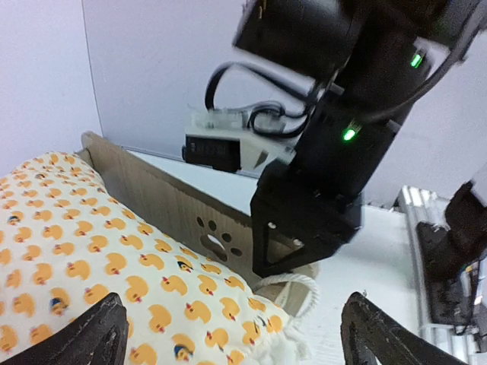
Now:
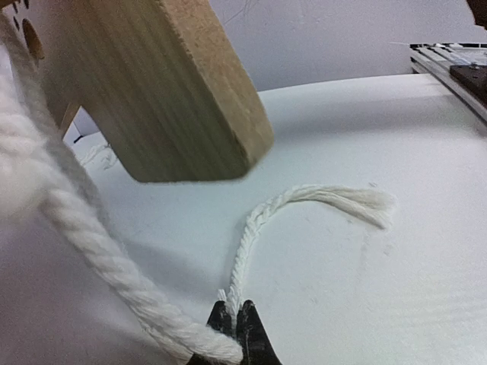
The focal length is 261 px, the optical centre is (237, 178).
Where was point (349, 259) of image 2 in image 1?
[316, 343]
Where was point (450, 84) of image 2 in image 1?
[413, 234]
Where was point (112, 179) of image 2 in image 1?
hidden
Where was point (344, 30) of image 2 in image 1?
hidden
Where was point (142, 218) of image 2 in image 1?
hidden
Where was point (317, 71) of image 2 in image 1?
hidden
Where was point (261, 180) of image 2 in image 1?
hidden
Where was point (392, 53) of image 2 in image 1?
[387, 187]
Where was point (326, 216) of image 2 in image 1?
[310, 318]
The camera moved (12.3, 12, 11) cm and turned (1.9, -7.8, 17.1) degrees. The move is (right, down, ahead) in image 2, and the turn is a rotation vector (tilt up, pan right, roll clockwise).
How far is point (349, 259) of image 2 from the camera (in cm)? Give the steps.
Match in image 1: (316, 343)
Lens distortion: too large to triangulate
Depth ≈ 12.2 cm
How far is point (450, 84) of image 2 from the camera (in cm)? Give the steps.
Match in image 1: (413, 234)
Lens distortion: too large to triangulate
Depth ≈ 22.3 cm
